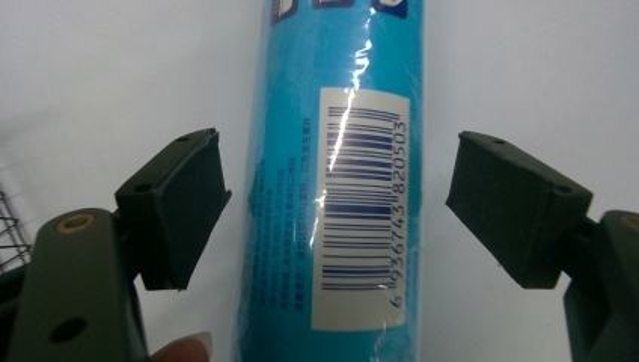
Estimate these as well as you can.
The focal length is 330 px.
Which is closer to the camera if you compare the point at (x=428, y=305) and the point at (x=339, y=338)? point at (x=339, y=338)
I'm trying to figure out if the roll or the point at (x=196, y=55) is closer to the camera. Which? roll
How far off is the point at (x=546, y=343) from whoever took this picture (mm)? 134
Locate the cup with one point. no cup visible
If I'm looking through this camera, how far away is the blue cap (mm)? not in this picture
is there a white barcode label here yes
